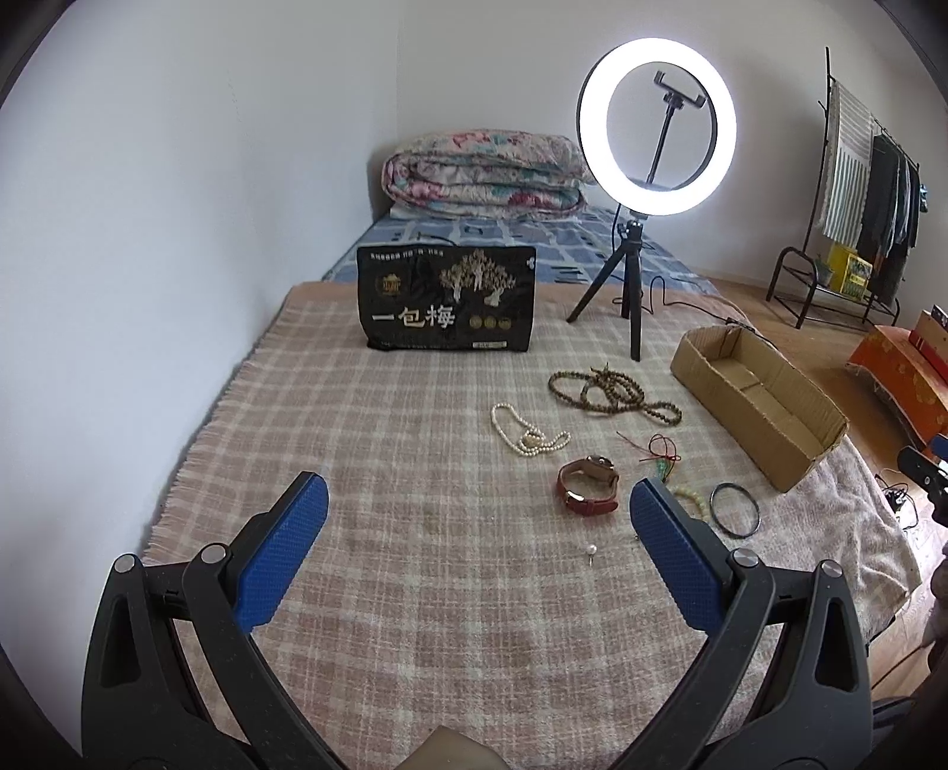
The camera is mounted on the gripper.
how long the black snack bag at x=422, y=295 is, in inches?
At full length, the black snack bag at x=422, y=295 measures close to 9.2 inches.
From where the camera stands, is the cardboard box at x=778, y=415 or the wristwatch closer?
In the comparison between the cardboard box at x=778, y=415 and the wristwatch, the closer to the camera is the wristwatch.
